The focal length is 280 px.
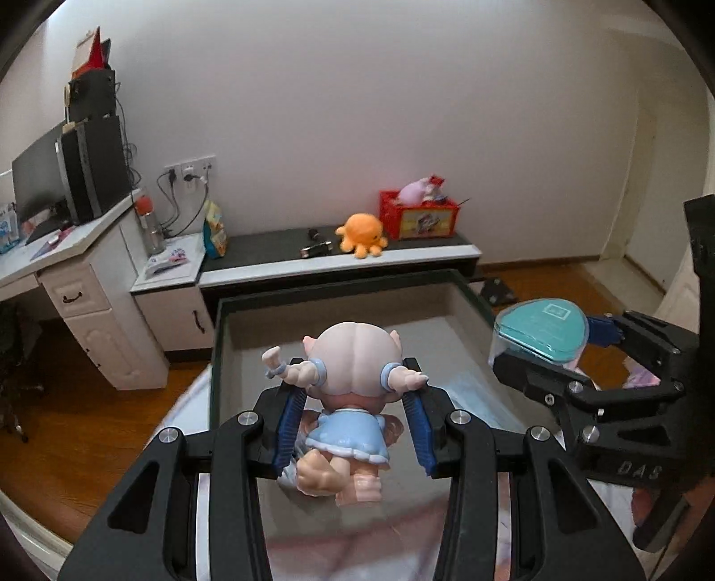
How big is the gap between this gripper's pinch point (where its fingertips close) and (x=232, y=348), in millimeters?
189

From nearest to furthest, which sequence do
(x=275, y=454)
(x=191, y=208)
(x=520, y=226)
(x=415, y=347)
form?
(x=275, y=454)
(x=415, y=347)
(x=191, y=208)
(x=520, y=226)

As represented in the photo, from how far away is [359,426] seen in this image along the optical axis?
0.09 meters

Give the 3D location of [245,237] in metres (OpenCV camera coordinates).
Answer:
(-0.475, -0.254, 1.159)

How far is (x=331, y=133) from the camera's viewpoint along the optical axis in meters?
1.02

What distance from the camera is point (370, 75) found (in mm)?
888

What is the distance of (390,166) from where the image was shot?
3.838 ft

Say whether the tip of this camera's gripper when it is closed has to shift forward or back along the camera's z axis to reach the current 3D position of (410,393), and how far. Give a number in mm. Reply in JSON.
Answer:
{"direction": "back", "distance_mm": 36}

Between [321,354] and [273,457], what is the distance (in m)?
0.05

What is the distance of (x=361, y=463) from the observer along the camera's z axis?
0.08m

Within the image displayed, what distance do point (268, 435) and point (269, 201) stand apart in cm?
120.5

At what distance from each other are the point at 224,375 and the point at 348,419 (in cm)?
17.2

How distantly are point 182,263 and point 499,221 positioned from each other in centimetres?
173.1

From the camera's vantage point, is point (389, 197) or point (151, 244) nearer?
point (151, 244)

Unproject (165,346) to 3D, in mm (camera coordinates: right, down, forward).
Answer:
(-814, 229, 996)

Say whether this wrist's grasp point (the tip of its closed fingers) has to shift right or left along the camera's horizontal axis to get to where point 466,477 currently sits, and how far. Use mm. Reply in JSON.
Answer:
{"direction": "right", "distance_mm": 28}

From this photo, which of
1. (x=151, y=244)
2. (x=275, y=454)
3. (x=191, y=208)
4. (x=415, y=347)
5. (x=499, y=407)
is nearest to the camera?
(x=275, y=454)

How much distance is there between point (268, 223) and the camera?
1.20 meters

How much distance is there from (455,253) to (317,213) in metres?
0.64

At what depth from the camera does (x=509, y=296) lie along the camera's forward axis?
1.50m

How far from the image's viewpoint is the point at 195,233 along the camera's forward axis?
3.583 ft

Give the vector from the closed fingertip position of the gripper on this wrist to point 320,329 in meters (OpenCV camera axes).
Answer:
(-0.034, 0.005, 0.178)

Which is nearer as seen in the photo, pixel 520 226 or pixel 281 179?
pixel 281 179

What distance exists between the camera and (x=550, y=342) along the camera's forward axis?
0.378 feet

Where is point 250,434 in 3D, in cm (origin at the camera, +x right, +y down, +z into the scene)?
(-3.0, 4.1, 7.1)

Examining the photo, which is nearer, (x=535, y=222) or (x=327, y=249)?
(x=327, y=249)

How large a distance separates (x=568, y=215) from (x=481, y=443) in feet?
7.99
